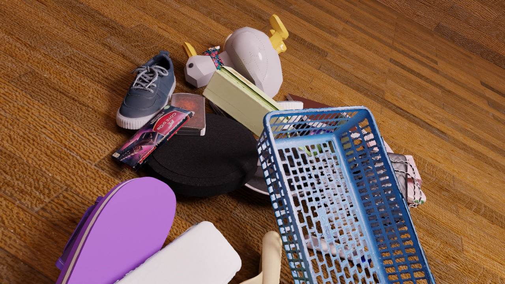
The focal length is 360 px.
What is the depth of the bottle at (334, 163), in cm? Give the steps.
Edge pixels: (339, 112), (339, 215)
Physical span across the view ≈ 22.7 cm
Span in pixels = 215 - 112 = 103 px
Distance from the camera = focal length · physical span / span in pixels = 360 · 22.7 / 103 = 79.3 cm
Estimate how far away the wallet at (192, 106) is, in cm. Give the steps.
Edge pixels: (188, 93), (188, 135)
Physical span across the view ≈ 8.6 cm
Span in pixels = 135 - 93 = 42 px
Distance from the camera = focal length · physical span / span in pixels = 360 · 8.6 / 42 = 73.7 cm
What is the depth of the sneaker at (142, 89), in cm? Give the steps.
Edge pixels: (164, 51), (134, 129)
Physical span across the view ≈ 17.7 cm
Span in pixels = √((164 - 134)² + (129 - 51)²) = 84 px
Distance from the camera = focal length · physical span / span in pixels = 360 · 17.7 / 84 = 75.9 cm
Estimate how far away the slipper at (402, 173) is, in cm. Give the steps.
Edge pixels: (385, 141), (410, 207)
Physical span across the view ≈ 18.2 cm
Span in pixels = √((410 - 385)² + (207 - 141)²) = 71 px
Distance from the camera = focal length · physical span / span in pixels = 360 · 18.2 / 71 = 92.3 cm
